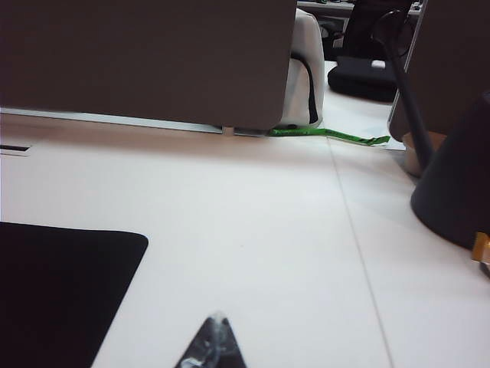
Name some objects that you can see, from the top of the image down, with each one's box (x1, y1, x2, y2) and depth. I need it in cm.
- dark gray desk divider: [0, 0, 296, 130]; 60.1 cm
- black office chair: [319, 0, 413, 60]; 287.2 cm
- dark gray desk divider: [390, 0, 490, 140]; 57.8 cm
- white bag: [277, 9, 325, 128]; 68.9 cm
- black desk lamp: [372, 10, 490, 250]; 44.8 cm
- green strap: [268, 128, 390, 146]; 71.4 cm
- brown cup: [402, 132, 446, 177]; 59.9 cm
- black mouse pad: [0, 222, 148, 368]; 34.5 cm

